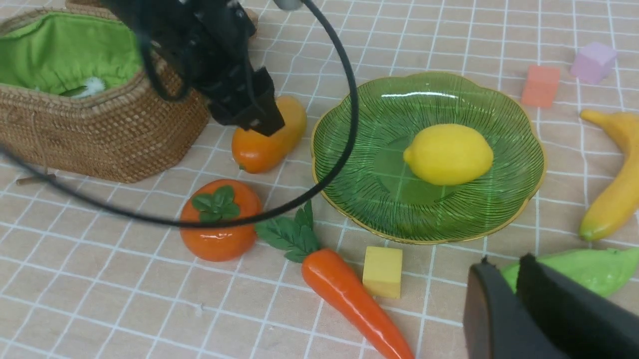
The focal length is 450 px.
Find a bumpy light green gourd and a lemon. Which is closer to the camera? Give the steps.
Bumpy light green gourd: at (600, 268), depth ≈ 38.7 cm
Lemon: at (449, 155), depth ≈ 45.5 cm
Depths: 38.7 < 45.5
Closer: bumpy light green gourd
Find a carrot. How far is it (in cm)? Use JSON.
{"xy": [329, 275], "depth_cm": 41.5}
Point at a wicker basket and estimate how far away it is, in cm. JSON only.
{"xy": [116, 135], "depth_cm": 48.4}
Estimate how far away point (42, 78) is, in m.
0.63
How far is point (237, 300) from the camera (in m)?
0.45
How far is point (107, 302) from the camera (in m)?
0.46
